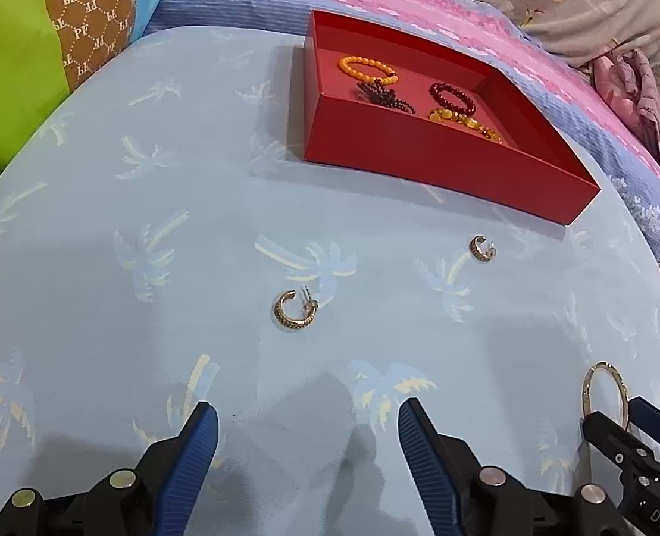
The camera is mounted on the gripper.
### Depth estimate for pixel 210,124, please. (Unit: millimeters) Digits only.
234

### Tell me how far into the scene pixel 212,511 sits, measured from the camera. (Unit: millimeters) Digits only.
105

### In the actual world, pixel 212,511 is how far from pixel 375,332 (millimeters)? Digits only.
106

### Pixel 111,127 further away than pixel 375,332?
Yes.

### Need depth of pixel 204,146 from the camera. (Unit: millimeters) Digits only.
218

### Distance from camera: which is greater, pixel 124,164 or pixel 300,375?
pixel 124,164

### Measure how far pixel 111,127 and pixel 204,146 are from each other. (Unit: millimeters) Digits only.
76

